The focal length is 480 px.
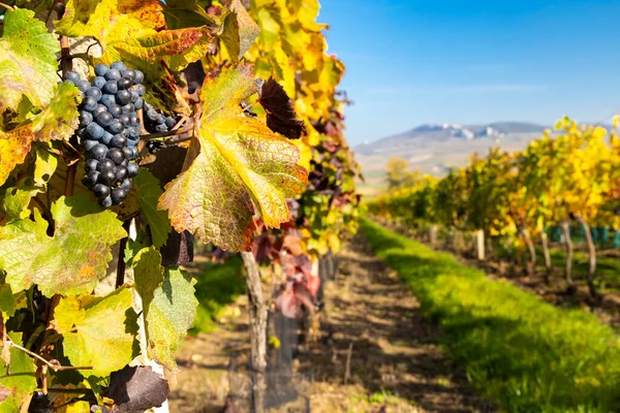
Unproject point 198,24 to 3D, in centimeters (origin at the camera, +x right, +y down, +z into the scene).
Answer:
(-21, -34, 91)

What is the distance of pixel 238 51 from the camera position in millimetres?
816

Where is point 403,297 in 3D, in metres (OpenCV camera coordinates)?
(2.11, 2.06, 10.90)

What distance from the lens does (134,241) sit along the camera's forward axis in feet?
2.73

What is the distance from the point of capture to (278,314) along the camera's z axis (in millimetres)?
5258

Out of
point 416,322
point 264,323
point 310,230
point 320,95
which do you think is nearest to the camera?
point 264,323

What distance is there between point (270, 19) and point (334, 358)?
199 inches

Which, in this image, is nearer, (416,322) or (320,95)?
(320,95)

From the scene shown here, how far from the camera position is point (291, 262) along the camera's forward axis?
4109 millimetres

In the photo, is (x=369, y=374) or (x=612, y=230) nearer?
(x=369, y=374)

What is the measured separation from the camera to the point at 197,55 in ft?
2.43

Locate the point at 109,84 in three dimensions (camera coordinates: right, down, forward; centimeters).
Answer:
(-26, -16, 63)

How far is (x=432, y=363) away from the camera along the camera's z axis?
6.59 metres

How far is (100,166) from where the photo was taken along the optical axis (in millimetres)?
627

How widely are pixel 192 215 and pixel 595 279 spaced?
13686mm

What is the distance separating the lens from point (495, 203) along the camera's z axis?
14.2m

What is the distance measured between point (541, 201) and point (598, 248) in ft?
33.5

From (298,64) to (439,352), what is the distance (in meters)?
5.50

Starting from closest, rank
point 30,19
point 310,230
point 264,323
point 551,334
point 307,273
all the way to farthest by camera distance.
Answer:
point 30,19, point 264,323, point 307,273, point 310,230, point 551,334

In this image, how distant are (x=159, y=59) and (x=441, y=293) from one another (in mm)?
9478

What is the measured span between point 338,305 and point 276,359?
536cm

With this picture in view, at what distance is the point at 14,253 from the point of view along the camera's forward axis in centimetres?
63

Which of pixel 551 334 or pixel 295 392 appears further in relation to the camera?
pixel 551 334
